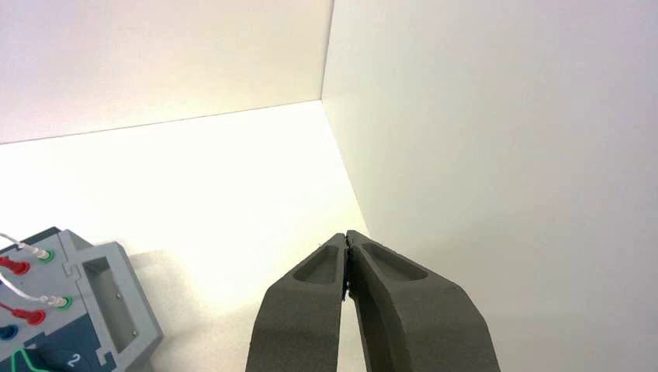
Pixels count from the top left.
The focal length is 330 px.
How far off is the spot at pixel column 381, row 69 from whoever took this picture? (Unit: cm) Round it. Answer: About 38 centimeters.
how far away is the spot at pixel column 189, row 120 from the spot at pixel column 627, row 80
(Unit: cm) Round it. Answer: About 54 centimeters.
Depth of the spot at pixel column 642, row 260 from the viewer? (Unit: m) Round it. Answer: About 0.17 meters.
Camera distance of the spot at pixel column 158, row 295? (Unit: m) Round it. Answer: About 0.42 meters.
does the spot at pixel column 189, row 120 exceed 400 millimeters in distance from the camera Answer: Yes.
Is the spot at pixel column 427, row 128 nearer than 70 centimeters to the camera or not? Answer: Yes.
